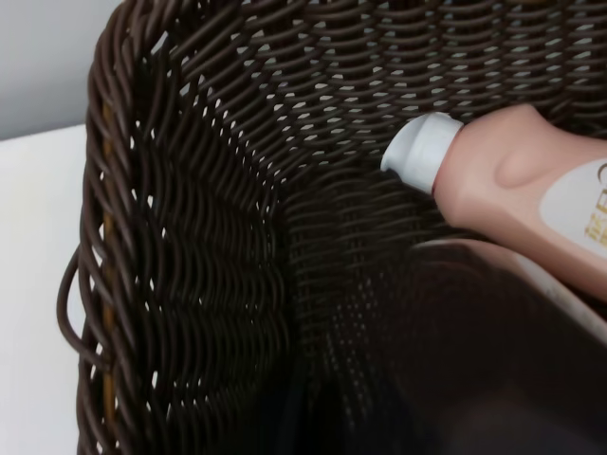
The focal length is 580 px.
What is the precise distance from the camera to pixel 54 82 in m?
0.328

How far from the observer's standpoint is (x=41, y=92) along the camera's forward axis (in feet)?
1.085

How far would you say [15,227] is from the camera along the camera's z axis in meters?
0.294

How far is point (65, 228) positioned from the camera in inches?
11.40

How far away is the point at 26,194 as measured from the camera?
11.79 inches

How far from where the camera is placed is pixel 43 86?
0.329 metres

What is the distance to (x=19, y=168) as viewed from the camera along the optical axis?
305mm
